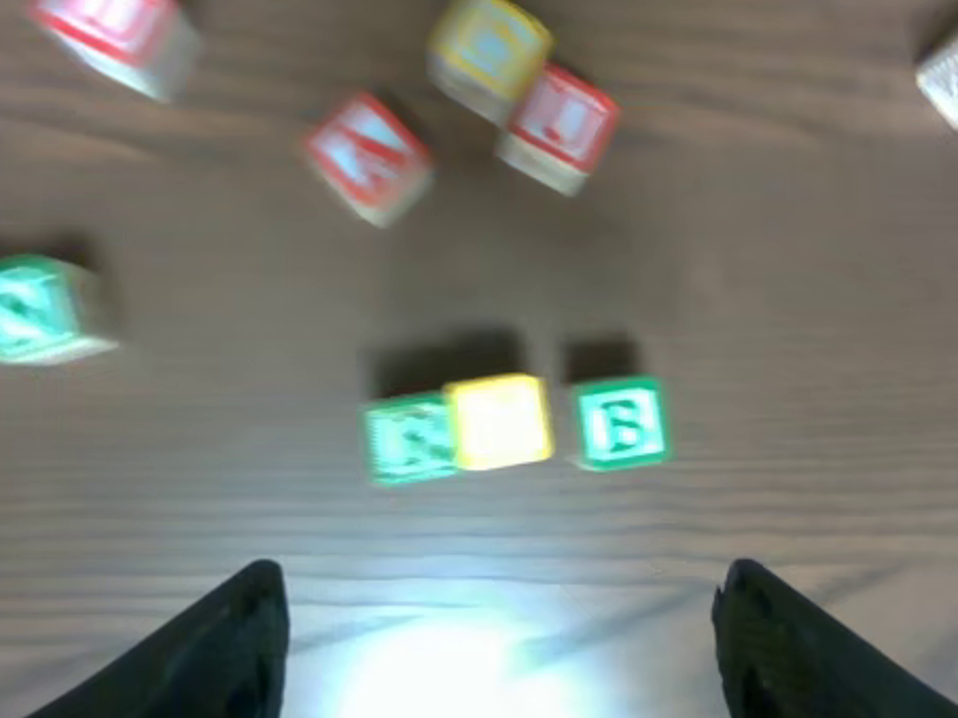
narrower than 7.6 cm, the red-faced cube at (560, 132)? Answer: Yes.
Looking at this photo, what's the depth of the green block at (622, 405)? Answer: 24.4 cm.
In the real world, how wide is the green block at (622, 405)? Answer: 3.0 cm.
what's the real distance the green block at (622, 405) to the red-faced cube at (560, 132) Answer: 9.9 cm.
